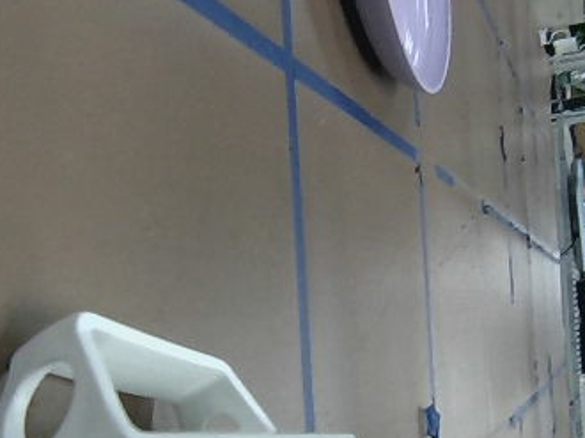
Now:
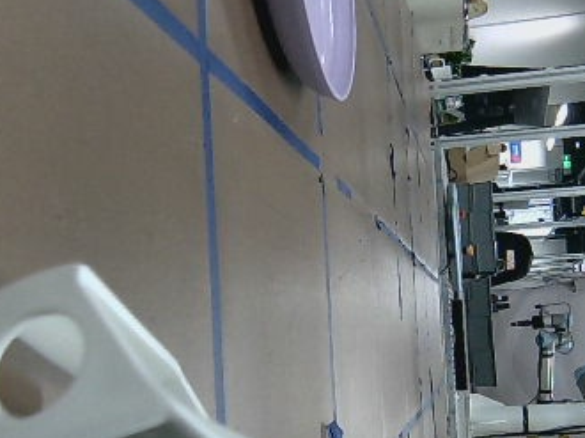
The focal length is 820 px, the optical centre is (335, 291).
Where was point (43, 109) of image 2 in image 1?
[131, 134]
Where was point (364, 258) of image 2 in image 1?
[468, 243]
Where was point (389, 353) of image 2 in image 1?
[498, 337]
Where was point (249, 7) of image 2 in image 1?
[337, 12]
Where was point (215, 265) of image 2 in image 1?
[302, 260]
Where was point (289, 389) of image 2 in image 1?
[383, 374]
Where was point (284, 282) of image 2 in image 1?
[377, 273]
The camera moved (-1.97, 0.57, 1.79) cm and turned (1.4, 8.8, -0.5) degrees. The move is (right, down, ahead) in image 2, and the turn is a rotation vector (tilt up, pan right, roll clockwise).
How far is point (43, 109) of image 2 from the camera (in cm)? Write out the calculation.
Match in image 1: (131, 134)
Lens distortion: small
Without the rotation = (131, 134) rotated by (-1.4, -8.8, 0.5) degrees = (-7, 145)
Shift in x = -7 - 43 = -50 px
Pixels from centre = -7 - 335 = -342 px
Depth = (focal length · move right - pixels from centre · move ahead) / shift = (820 · (-1.97) - (-342) · 1.79) / (-50) = (-1615.4 - (-612.18)) / (-50) = -1003.22 / (-50) = 20.1 cm
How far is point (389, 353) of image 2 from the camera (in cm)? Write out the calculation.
Match in image 1: (498, 337)
Lens distortion: small
Without the rotation = (498, 337) rotated by (-1.4, -8.8, 0.5) degrees = (370, 357)
Shift in x = 370 - 389 = -19 px
Pixels from centre = 370 - 335 = 35 px
Depth = (focal length · move right - pixels from centre · move ahead) / shift = (820 · (-1.97) - 35 · 1.79) / (-19) = (-1615.4 - 62.65) / (-19) = -1678.05 / (-19) = 88.3 cm
